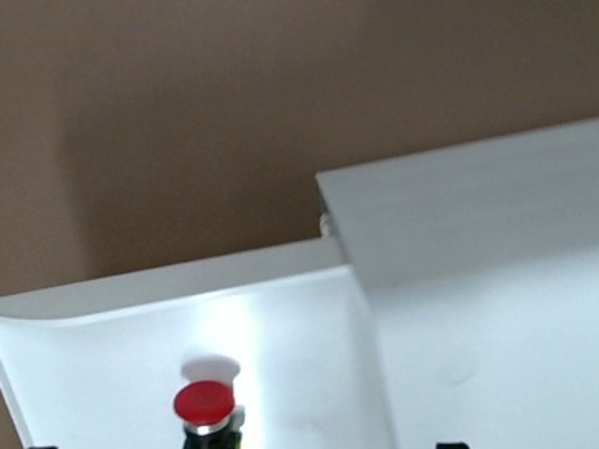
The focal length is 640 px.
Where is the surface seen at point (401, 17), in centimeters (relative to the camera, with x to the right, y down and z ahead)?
(7.8, -15.9, 48.6)

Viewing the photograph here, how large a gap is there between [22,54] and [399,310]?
0.377 m

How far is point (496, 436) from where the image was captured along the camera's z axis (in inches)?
10.32

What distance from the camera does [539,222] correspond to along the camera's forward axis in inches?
11.36

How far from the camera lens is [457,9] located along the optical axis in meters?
0.487

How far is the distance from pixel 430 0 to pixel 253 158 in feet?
0.597

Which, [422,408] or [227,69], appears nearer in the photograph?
[422,408]

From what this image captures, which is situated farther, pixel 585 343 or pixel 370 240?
pixel 370 240

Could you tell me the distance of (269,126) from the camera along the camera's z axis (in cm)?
50.4

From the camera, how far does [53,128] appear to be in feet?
1.617

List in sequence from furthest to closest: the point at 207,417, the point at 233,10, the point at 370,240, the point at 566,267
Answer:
the point at 233,10 > the point at 207,417 > the point at 370,240 > the point at 566,267

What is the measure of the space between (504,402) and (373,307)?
6.9cm

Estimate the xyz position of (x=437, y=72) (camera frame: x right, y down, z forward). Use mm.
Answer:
(108, -119, 500)

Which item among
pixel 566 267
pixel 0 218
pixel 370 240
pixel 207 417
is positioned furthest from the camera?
pixel 0 218

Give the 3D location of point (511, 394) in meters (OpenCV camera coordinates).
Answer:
(0.085, 0.068, 0.255)

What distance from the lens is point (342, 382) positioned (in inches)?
16.08

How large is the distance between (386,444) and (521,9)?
340 mm

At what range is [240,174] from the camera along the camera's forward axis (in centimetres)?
51.3

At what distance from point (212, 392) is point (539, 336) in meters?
0.214

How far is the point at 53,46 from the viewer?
476 millimetres

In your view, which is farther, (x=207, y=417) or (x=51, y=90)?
(x=51, y=90)

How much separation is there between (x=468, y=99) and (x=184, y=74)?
224 millimetres

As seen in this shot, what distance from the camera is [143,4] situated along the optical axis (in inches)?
18.58
